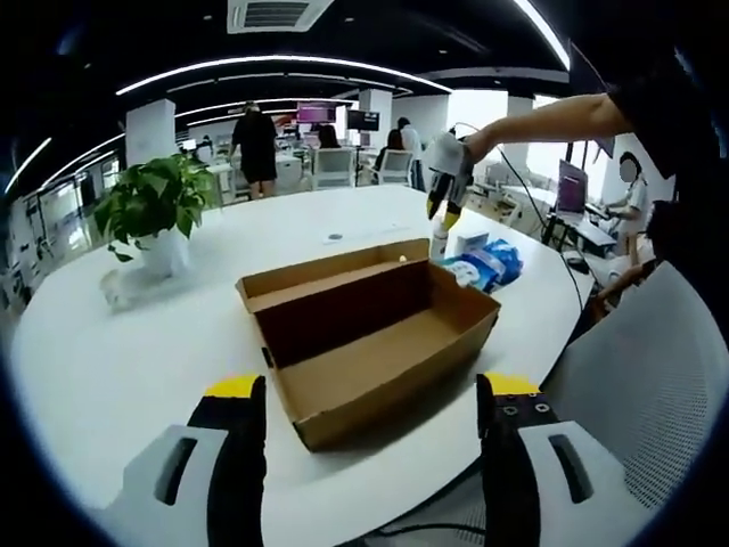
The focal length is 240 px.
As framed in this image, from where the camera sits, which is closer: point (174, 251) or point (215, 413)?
point (215, 413)

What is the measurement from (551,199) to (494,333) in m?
2.566

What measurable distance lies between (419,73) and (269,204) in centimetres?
547.3

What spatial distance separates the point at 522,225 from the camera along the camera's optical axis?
2.534 metres

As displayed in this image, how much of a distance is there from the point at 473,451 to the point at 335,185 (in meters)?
2.854

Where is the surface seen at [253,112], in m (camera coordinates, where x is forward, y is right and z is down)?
(2.030, -1.345, -1.796)

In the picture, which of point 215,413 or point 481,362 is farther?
point 481,362

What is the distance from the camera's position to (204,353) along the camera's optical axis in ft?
0.961

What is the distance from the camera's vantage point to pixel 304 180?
10.139 feet

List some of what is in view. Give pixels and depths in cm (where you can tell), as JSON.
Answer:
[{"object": "cardboard box", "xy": [370, 342], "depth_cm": 35.2}, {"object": "potted plant", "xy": [154, 211]}]

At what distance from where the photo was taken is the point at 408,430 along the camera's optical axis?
0.236 metres

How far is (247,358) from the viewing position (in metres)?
0.303

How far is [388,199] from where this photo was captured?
3.509ft

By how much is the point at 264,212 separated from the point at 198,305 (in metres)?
0.569

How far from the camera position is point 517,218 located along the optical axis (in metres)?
2.551

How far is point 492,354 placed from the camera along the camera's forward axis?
13.20 inches

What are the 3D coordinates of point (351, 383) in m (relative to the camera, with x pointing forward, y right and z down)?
(0.287, -0.028, 0.144)

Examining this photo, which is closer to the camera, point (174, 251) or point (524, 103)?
point (174, 251)
